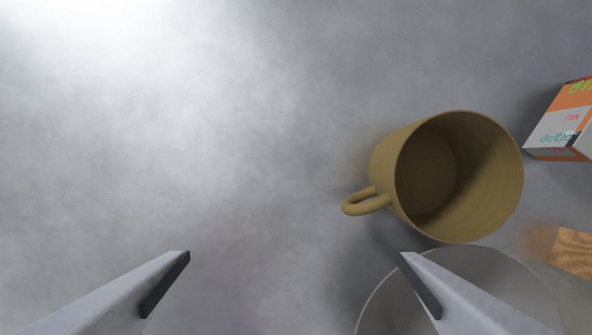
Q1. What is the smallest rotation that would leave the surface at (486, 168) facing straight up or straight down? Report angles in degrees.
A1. 86

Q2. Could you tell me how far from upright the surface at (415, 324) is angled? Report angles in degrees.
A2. 90

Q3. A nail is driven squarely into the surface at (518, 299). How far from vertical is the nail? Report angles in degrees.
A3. 49

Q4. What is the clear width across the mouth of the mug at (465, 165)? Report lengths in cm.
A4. 9.6

